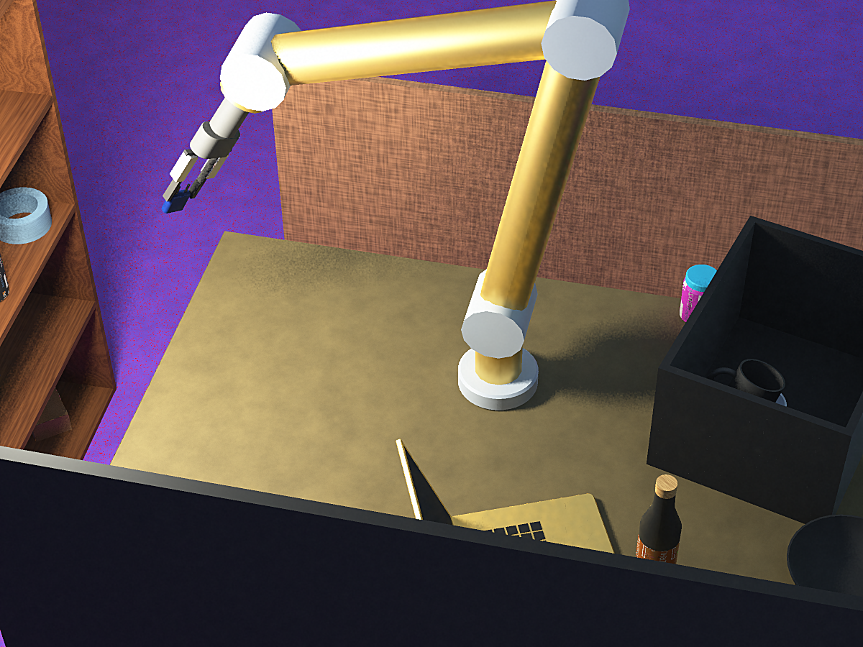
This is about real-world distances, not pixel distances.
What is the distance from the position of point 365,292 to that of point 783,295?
2.389ft

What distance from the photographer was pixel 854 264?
265.4cm

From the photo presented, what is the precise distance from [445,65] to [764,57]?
7.811ft

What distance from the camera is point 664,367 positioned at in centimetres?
245.8

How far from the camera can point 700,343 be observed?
2617 mm

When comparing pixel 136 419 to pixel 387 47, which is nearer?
pixel 387 47

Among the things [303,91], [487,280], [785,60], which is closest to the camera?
[487,280]

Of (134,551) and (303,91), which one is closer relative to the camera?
(134,551)

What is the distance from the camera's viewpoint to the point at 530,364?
8.936 feet

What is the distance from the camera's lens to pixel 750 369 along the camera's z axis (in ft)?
8.358

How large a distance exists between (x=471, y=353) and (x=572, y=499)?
337 millimetres

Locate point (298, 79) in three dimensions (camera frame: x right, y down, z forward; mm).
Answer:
(-196, -361, 2414)

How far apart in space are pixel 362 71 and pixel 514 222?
0.321m

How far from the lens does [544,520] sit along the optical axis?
2.514m

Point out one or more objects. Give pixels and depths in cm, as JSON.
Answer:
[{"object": "bottle", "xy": [661, 524], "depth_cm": 231.3}]

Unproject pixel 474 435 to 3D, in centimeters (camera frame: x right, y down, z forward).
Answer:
(7.0, 18.2, 265.8)

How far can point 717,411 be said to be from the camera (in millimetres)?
2455

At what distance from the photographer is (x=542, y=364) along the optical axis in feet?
9.100
